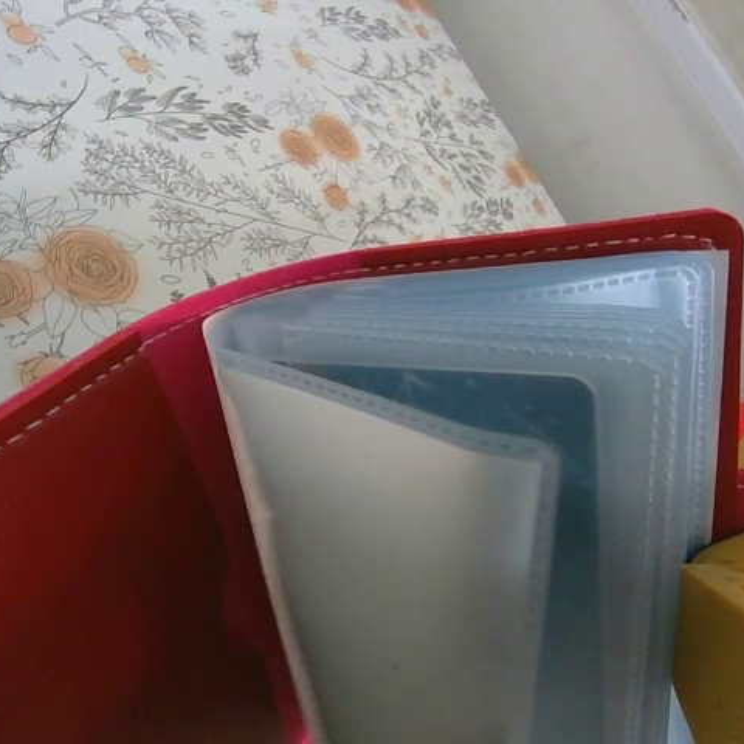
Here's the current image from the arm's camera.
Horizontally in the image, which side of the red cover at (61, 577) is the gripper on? Right
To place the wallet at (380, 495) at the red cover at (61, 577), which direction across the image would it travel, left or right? Left
